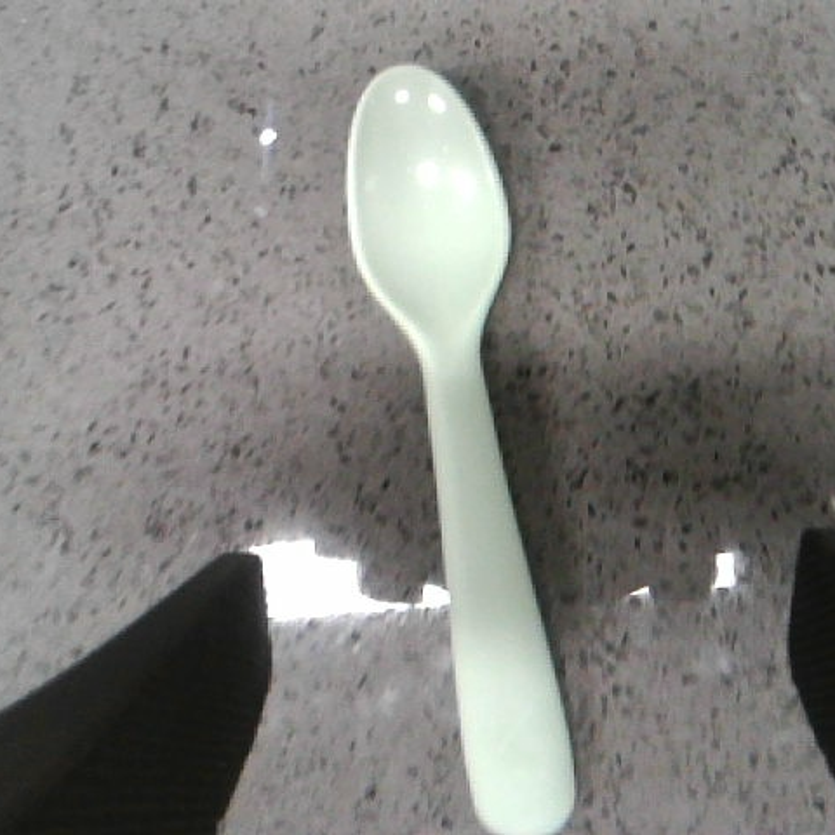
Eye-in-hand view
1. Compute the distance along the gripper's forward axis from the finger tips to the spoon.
7.4 cm
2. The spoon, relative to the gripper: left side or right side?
left
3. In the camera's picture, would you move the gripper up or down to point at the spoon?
up
